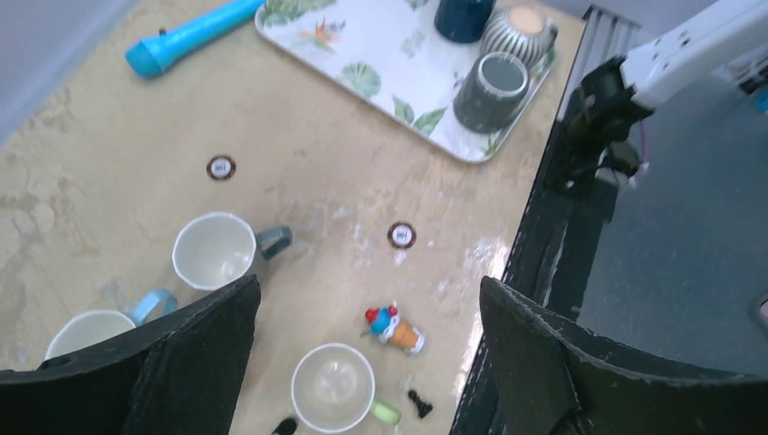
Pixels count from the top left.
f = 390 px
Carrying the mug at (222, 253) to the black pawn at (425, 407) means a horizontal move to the right in the frame.
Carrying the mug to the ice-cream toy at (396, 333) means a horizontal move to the right in the frame.
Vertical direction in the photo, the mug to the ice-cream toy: down.
